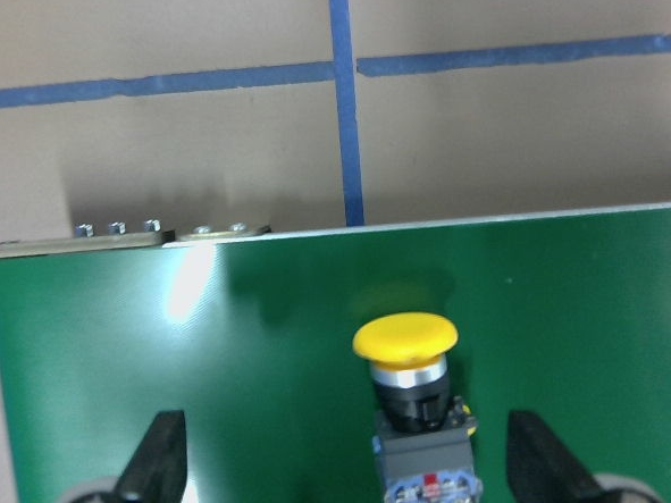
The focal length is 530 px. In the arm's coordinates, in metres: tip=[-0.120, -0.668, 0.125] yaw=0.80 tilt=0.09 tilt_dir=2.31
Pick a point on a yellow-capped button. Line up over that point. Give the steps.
Yellow-capped button: at (410, 338)
Where the gripper would land: (340, 365)
Gap right in the image ≈ 0.028 m
Gap up in the image ≈ 0.014 m
Image right, in the arm's axes = (cos(yaw), sin(yaw)) = (cos(0.80), sin(0.80)) = (0.697, 0.717)
Image up, in the arm's axes = (-sin(yaw), cos(yaw)) = (-0.717, 0.697)
Move = gap right × image right + gap up × image up = 0.028 × (0.697, 0.717) + 0.014 × (-0.717, 0.697) = (0.009, 0.030) m
New position = tip + move = (-0.120, -0.668) + (0.009, 0.030) = (-0.111, -0.638) m
Distance to move = √(0.009² + 0.030²) = 0.031 m
Lined up already (within 0.02 m)? 0.031 ≥ 0.02, so no
